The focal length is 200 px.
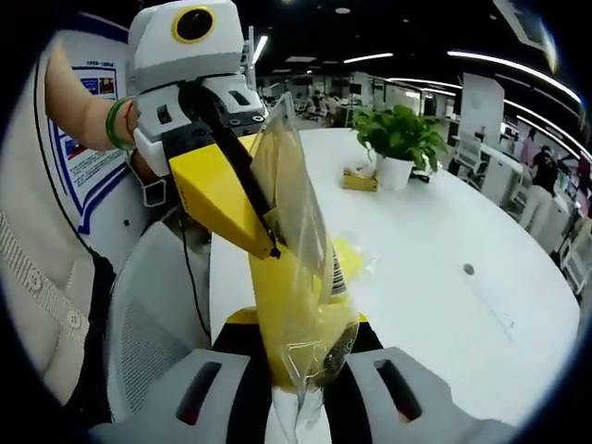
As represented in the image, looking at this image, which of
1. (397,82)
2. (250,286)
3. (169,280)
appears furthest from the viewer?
(397,82)

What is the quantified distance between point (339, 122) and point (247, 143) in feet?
18.14

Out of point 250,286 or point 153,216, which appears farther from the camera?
point 153,216

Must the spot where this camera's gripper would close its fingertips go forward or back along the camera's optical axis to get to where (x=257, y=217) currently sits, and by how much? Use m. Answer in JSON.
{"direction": "back", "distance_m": 0.067}

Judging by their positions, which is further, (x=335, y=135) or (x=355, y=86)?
(x=355, y=86)

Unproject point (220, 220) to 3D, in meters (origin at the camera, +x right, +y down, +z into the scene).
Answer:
(-0.025, 0.001, 0.061)

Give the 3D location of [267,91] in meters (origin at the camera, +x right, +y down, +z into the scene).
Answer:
(-0.902, -3.896, 5.007)

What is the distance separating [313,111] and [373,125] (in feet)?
17.55

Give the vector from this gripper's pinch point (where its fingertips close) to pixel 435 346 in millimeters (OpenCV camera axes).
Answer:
(238, 177, 101)

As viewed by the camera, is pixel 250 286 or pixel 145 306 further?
pixel 250 286

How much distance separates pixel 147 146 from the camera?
0.215 ft

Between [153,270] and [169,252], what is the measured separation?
6.2 cm

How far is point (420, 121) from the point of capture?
1.640ft

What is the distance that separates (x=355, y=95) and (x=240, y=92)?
5.61 metres

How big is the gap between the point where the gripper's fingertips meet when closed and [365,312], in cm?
25.2

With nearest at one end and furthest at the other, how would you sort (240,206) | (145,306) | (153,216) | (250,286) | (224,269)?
(240,206) → (145,306) → (250,286) → (224,269) → (153,216)

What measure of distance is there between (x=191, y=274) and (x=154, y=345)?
0.18m

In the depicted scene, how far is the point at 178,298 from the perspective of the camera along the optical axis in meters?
0.30

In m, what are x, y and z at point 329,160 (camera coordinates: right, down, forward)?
(0.167, -0.298, 0.964)

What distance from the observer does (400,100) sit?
436.9cm

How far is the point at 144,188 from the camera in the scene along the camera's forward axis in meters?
1.50

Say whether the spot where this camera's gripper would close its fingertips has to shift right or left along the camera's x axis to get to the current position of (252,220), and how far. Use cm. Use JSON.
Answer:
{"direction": "left", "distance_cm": 2.5}

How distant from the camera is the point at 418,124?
0.50 metres

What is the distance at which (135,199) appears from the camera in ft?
5.35

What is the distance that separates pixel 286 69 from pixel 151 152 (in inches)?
250.13

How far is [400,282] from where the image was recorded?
0.36 m

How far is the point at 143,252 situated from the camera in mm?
268
